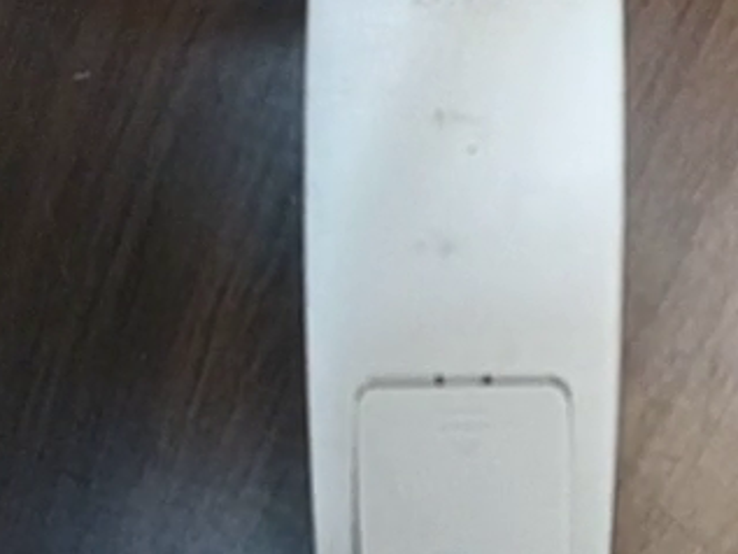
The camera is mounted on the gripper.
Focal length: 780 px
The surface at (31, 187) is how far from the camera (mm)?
Approximately 113 mm.
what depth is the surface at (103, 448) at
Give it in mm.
I'd estimate 113 mm.
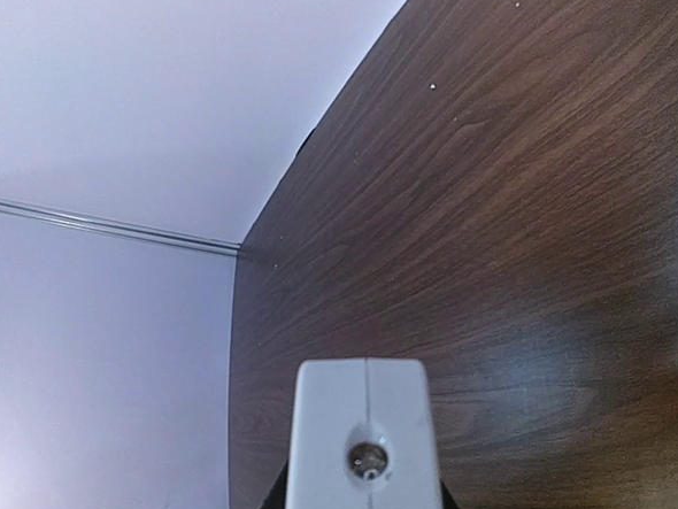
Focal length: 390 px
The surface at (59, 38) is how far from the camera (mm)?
Approximately 423 mm.
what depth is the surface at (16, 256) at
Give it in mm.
I'd estimate 764 mm.
